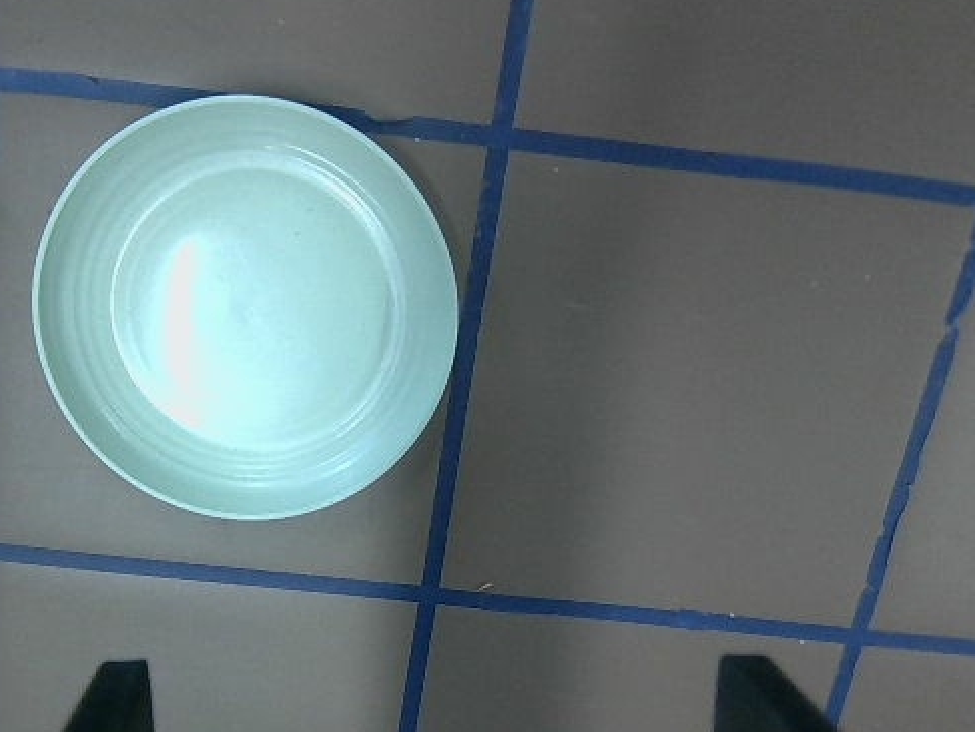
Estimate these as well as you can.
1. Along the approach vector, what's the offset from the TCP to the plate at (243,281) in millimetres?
305
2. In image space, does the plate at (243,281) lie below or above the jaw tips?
Above
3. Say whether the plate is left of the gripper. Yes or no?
Yes
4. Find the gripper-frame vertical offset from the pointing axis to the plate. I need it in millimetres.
up 57
